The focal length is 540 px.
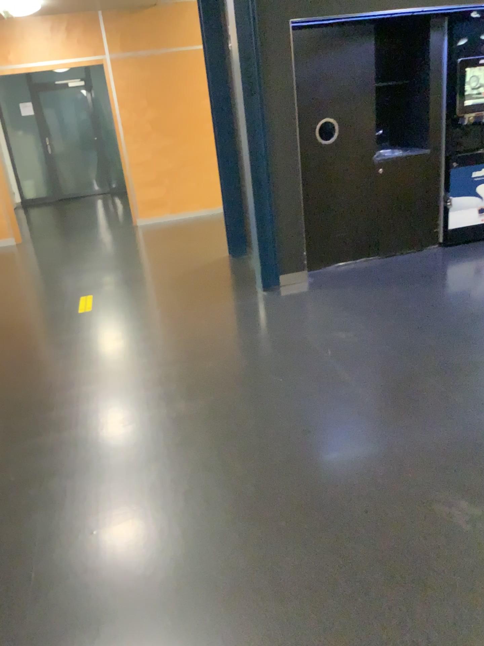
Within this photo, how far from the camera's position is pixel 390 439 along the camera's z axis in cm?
231

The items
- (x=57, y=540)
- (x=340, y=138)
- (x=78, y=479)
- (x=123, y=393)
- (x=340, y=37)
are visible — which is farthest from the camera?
(x=340, y=138)

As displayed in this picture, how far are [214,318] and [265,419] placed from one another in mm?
1376

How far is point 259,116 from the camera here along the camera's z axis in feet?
12.8

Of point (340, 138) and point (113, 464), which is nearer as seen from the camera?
point (113, 464)

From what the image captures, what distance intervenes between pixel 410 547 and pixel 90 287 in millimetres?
3717

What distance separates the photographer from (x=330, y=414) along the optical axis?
2.55 metres

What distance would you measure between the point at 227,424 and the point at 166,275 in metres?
2.55

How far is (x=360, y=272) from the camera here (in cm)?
441

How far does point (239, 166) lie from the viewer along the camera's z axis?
4.04 meters

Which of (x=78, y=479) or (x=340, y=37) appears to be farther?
(x=340, y=37)

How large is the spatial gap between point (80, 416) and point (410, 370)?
1727 mm

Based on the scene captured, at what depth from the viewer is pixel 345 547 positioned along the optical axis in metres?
1.80

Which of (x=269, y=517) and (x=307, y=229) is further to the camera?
(x=307, y=229)

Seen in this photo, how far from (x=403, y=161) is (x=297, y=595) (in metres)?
3.76

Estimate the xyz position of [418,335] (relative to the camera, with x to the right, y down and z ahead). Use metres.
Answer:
(1.05, 0.12, 3.19)

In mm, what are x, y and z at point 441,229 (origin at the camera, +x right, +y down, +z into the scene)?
(1741, -749, 4695)

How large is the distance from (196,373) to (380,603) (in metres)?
1.72

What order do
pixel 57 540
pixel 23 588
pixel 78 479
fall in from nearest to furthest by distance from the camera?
1. pixel 23 588
2. pixel 57 540
3. pixel 78 479

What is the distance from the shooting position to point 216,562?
1805mm

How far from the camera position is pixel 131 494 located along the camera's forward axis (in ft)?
7.13

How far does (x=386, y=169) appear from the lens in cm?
448

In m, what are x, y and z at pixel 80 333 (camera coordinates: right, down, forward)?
(-1.14, 0.12, 3.86)
